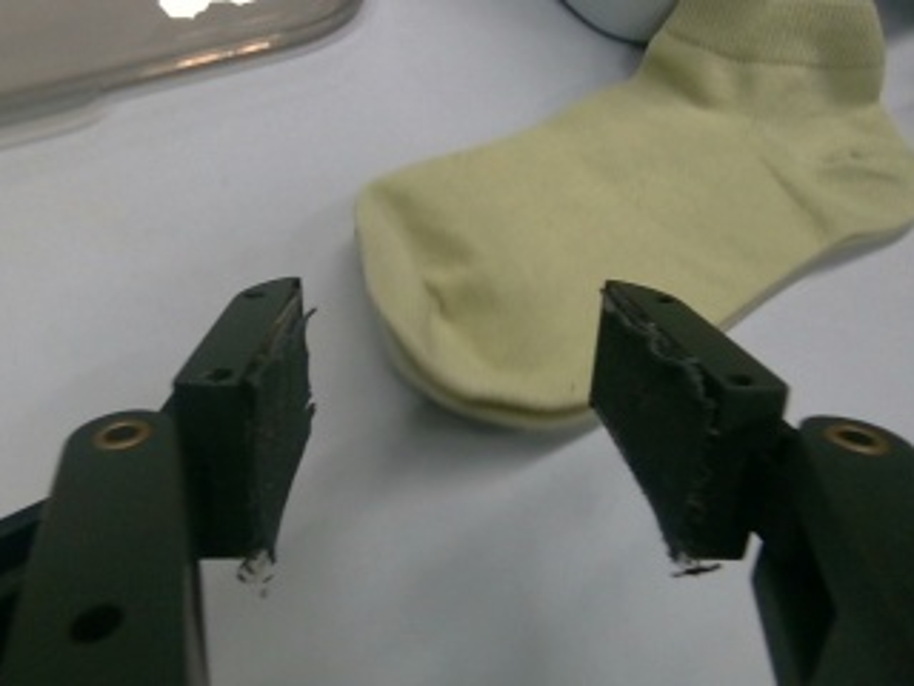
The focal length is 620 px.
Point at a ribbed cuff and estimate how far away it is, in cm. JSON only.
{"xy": [778, 32], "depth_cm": 17.8}
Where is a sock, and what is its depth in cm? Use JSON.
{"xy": [732, 164], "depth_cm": 17.7}
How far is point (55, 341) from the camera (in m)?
0.15
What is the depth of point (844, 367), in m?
0.16
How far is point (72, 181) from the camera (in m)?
0.17
